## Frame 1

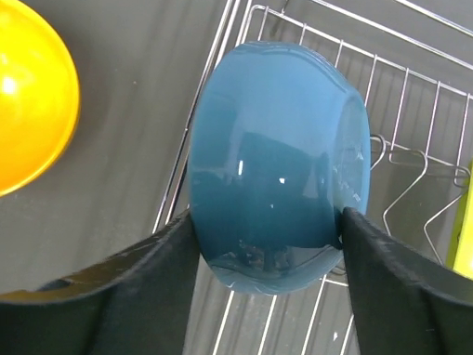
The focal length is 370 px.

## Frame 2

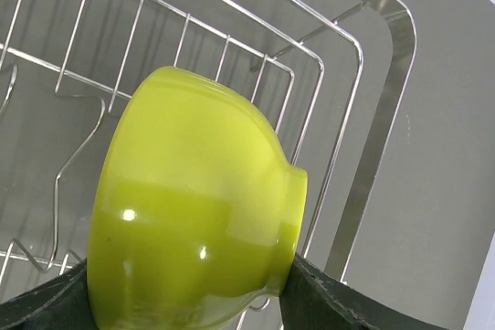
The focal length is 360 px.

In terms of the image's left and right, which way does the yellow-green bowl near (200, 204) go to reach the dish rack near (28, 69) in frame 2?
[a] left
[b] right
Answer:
[a]
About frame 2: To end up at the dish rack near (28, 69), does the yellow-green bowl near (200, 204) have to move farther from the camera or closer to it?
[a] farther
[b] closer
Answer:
[a]
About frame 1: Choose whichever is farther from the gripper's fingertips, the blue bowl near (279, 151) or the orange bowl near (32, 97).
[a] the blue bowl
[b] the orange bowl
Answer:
[b]
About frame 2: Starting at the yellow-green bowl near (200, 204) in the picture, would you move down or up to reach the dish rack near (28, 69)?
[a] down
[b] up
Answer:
[b]
